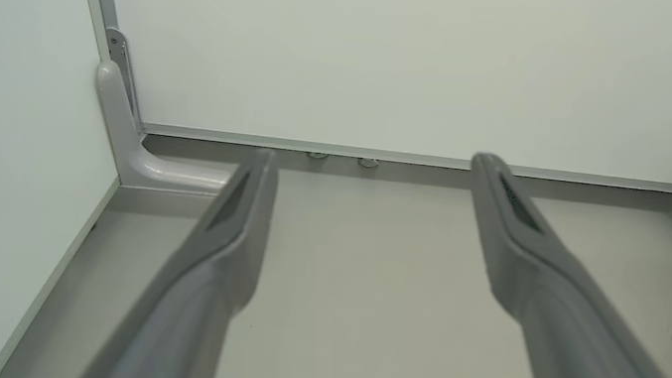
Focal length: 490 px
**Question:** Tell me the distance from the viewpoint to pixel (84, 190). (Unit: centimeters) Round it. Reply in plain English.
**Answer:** Looks like 59 cm.

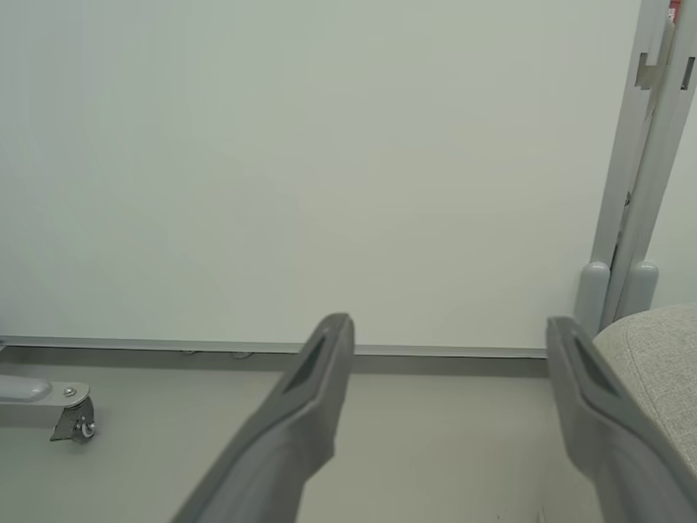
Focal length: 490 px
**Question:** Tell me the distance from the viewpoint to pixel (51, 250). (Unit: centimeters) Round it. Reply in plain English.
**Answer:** Looks like 76 cm.

